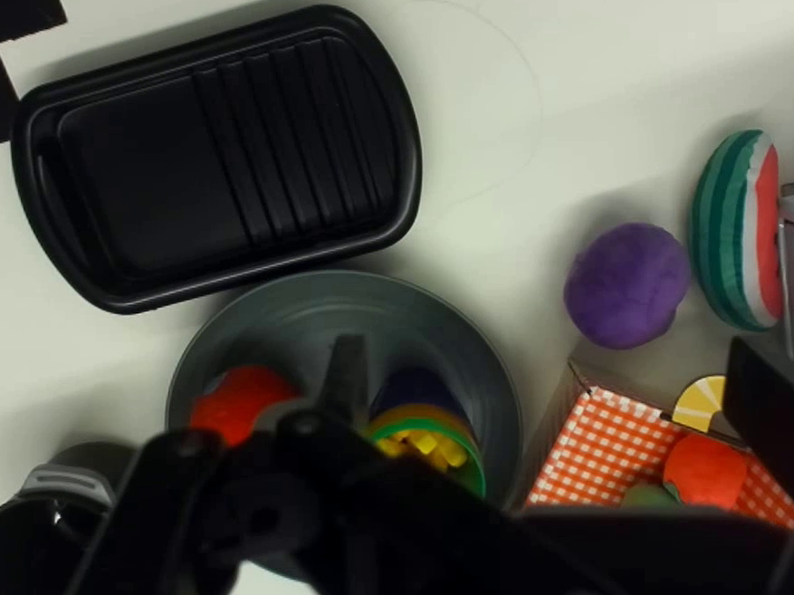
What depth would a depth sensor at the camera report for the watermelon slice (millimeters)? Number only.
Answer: 408
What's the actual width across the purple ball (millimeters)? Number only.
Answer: 69
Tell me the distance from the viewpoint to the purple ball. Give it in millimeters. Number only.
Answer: 406
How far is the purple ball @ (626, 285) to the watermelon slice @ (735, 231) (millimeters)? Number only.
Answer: 75
